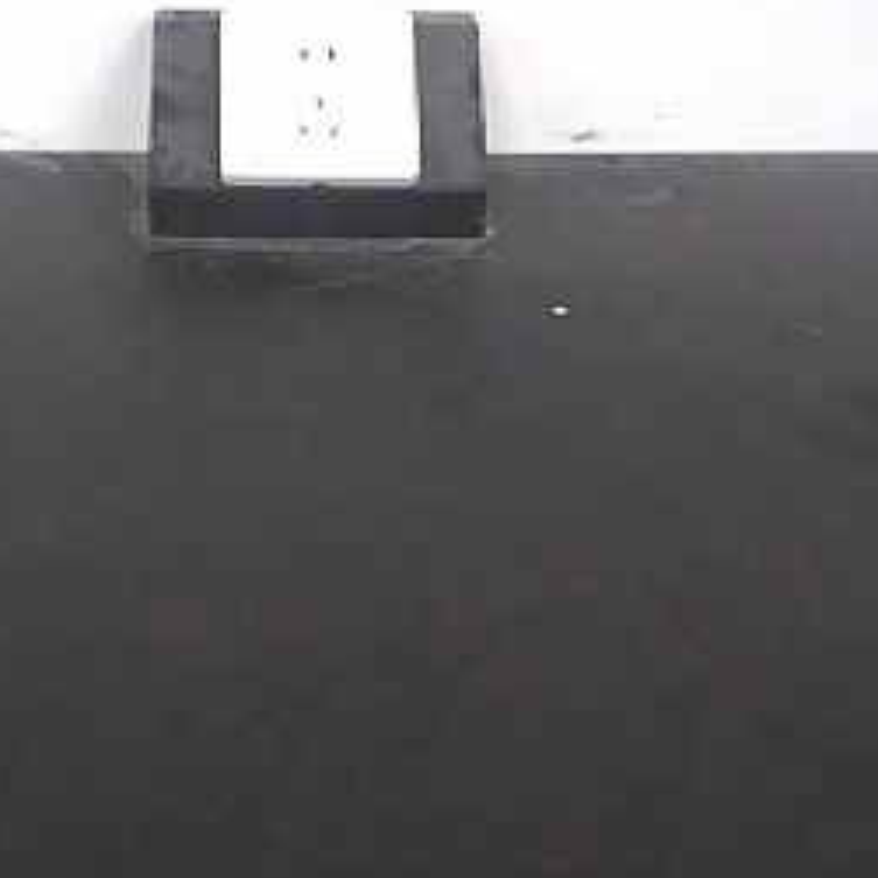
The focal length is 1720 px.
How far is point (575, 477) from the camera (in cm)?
60.6
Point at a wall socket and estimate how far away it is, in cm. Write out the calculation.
Position in the image: (313, 78)
Edge pixels: (218, 96), (418, 96)
Apparent size = 418 − 218 = 200 px
Real size ≈ 8.5 cm
Distance = focal length × real size / apparent size = 1720 × 8.5 / 200 = 73.1 cm
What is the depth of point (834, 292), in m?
0.710
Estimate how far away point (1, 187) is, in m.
0.774
